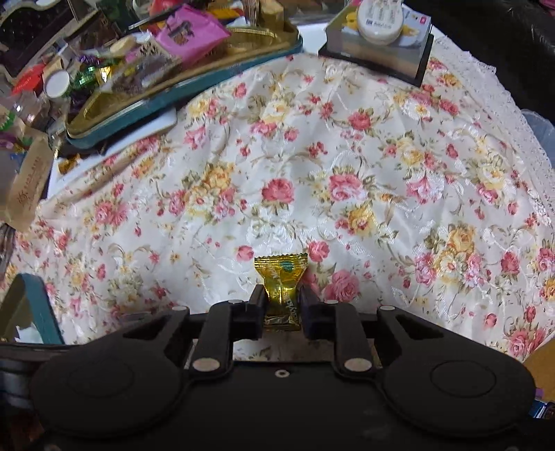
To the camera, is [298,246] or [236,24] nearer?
[298,246]

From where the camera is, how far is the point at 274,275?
0.478 ft

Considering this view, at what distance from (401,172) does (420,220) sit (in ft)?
0.151

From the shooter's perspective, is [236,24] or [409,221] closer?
[409,221]

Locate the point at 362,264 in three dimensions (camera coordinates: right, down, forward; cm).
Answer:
(5.7, 2.7, 18.2)

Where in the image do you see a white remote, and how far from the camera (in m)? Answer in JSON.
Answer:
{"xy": [377, 41], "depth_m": 0.188}

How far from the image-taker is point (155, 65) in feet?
0.631

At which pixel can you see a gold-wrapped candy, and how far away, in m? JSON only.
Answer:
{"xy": [281, 281], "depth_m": 0.143}

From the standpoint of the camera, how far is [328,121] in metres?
0.226

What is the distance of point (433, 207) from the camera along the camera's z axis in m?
0.191

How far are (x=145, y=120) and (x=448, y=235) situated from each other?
1.064 feet

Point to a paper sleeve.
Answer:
(27,186)

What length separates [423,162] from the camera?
0.202 metres

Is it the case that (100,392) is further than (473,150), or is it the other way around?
(473,150)

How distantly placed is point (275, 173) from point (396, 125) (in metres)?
0.127

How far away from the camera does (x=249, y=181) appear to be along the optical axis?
0.708ft

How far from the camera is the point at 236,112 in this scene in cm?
22.8

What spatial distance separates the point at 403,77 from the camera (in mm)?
233

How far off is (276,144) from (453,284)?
0.191m

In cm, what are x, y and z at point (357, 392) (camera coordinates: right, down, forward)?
(1.6, 3.7, 4.8)
